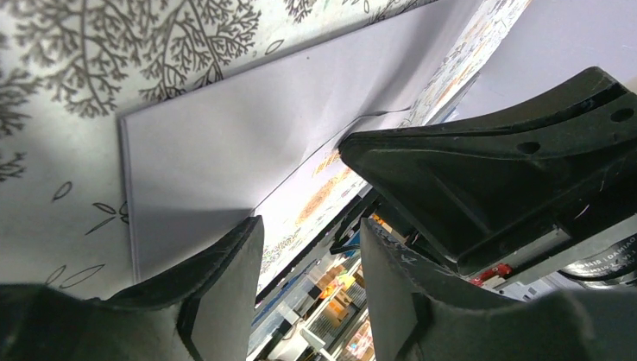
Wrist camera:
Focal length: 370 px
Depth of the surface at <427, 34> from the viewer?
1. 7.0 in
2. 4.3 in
1
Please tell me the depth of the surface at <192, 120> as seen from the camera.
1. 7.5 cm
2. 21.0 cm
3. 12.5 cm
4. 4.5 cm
1
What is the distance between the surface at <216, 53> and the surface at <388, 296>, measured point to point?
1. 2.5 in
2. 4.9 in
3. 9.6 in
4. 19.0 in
1
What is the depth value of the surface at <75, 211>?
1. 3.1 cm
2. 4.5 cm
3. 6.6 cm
3
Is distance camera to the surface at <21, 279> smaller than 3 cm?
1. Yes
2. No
2
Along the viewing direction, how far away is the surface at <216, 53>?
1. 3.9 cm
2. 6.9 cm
2
